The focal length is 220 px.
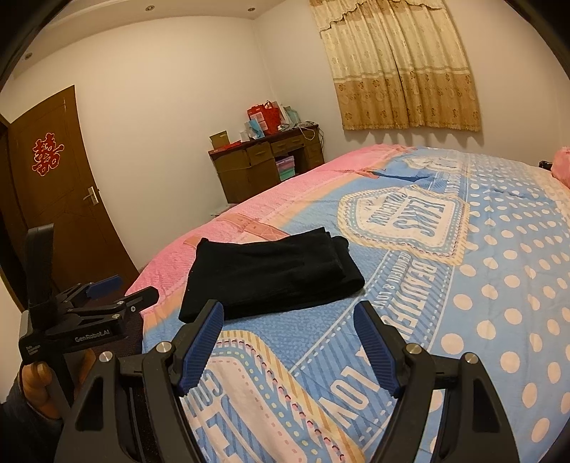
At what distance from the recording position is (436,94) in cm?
126.3

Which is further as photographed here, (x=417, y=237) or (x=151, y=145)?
(x=151, y=145)

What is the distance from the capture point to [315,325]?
277mm

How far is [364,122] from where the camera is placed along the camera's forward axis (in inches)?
76.04

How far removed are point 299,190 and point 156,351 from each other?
633mm

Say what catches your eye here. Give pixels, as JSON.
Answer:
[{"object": "brown door", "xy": [53, 185]}]

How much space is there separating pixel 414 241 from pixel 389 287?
13.4cm

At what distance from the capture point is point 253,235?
0.516 metres

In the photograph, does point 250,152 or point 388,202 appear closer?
point 388,202

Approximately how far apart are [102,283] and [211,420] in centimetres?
21.9

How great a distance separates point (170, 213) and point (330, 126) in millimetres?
2022

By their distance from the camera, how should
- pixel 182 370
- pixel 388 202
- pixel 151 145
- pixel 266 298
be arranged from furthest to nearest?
pixel 151 145, pixel 388 202, pixel 266 298, pixel 182 370

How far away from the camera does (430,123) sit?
147.7cm

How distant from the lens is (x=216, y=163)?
2115mm

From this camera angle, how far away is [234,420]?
187mm

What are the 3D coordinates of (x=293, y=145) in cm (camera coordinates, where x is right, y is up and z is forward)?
(5.9, 106.0, 215.6)

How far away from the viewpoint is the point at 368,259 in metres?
0.363

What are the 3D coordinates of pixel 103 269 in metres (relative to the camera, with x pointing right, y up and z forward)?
(-1.504, -0.196, 1.319)
